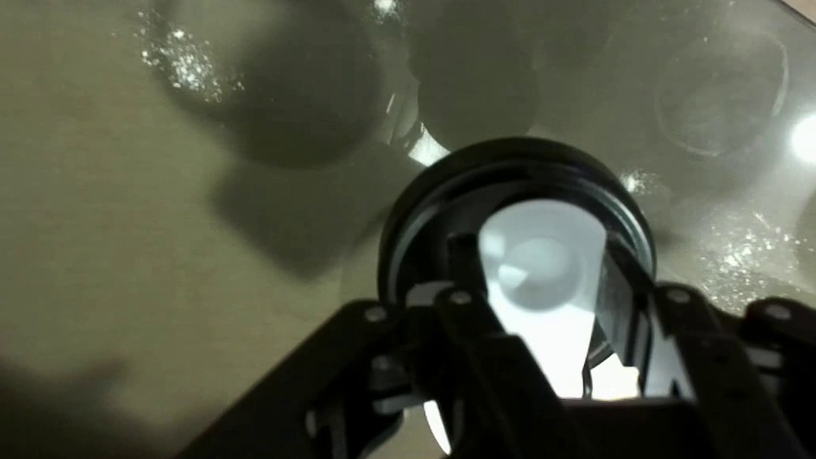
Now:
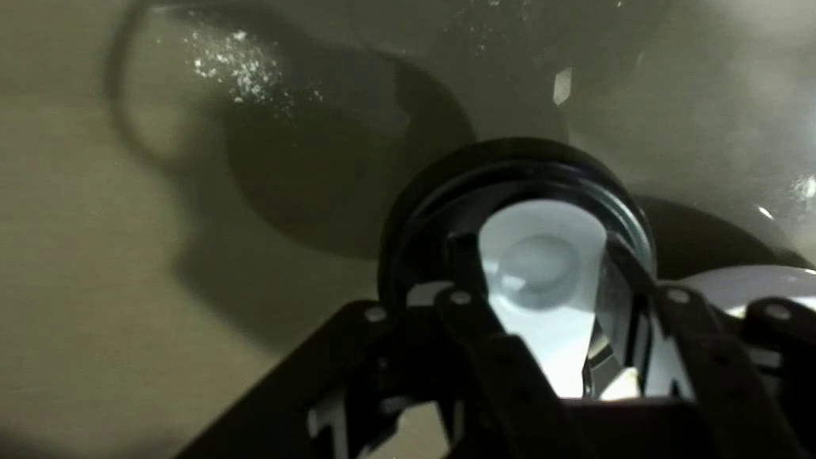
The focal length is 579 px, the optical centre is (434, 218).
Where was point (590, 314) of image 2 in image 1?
moved
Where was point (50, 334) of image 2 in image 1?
[17, 269]
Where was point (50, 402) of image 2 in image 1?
[15, 326]
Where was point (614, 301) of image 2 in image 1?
on the gripper
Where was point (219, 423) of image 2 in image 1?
on the gripper
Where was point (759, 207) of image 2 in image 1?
hidden
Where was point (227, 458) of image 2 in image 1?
on the gripper
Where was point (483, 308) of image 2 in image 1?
on the gripper
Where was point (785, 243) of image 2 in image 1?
hidden
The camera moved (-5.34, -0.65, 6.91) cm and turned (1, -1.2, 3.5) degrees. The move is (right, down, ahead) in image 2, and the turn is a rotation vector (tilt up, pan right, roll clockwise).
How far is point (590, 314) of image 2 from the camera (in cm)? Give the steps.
Same point in image 1: it moved, so can't triangulate
Estimated depth: about 17.0 cm
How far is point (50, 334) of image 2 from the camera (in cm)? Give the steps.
Same point in image 1: (17, 269)
Lens distortion: small
With the camera's turn undone = (17, 269) rotated by (-1, 1.2, -3.5) degrees = (38, 303)
Shift in y = 303 - 334 = -31 px
Pixels from centre = 303 - 218 = 85 px
Depth = (focal length * move down - pixels from centre * move ahead) / shift = (579 * (-0.65) - 85 * 6.91) / (-31) = (-376.35 - 587.35) / (-31) = -963.7 / (-31) = 31.1 cm
